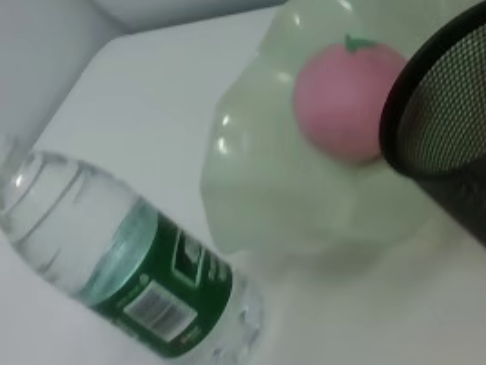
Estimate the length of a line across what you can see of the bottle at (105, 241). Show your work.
Real size: about 5.8 cm
Opposite edges: (68, 297), (137, 194)
Size in pixels = sqrt((137 - 68)^2 + (297 - 194)^2) = 124 px
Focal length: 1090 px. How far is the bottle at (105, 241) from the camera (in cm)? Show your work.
Distance = focal length * real size / size in pixels = 1090 * 5.8 / 124 = 51.0 cm
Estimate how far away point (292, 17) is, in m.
0.63
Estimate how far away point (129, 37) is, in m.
0.98
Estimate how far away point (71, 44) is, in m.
1.01
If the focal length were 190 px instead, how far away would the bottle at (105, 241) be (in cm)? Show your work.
Distance = focal length * real size / size in pixels = 190 * 5.8 / 124 = 8.9 cm
